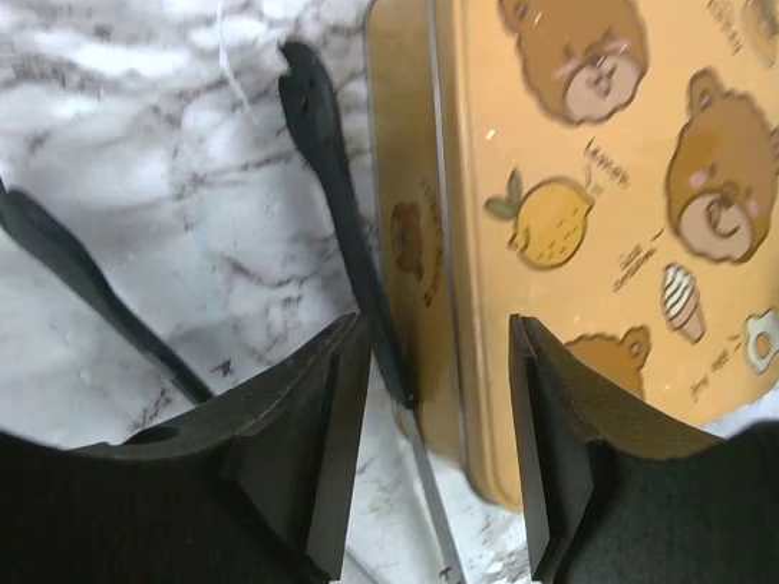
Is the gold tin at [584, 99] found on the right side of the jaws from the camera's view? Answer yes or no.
Yes.

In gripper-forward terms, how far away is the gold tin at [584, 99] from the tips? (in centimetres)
7.3

